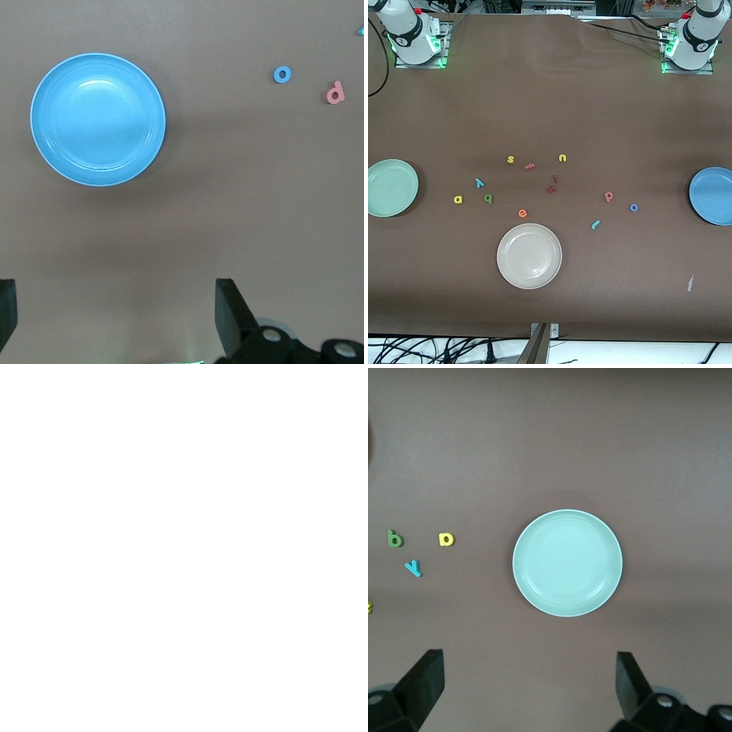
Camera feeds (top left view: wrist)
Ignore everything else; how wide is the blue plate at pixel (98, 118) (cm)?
approx. 19.8 cm
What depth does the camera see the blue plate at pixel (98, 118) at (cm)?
approx. 51.3 cm
